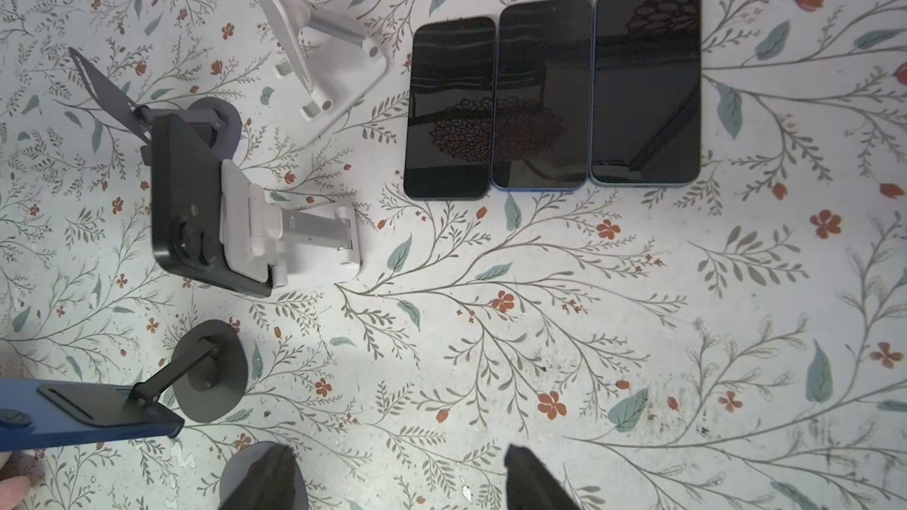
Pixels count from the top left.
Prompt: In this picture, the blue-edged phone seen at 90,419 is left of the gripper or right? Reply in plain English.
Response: From the hand's current position, the blue-edged phone seen at 90,419 is to the left.

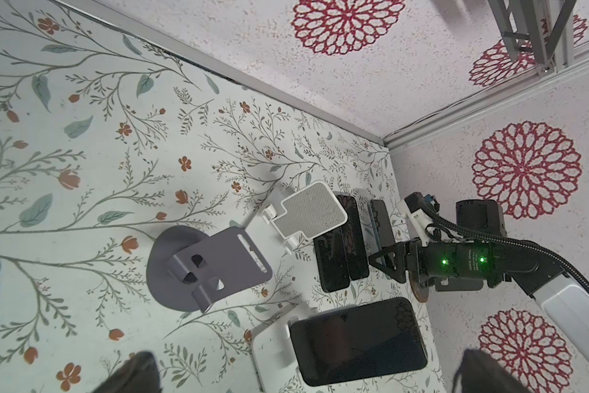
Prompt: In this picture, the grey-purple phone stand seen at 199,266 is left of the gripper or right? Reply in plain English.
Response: From the hand's current position, the grey-purple phone stand seen at 199,266 is to the left.

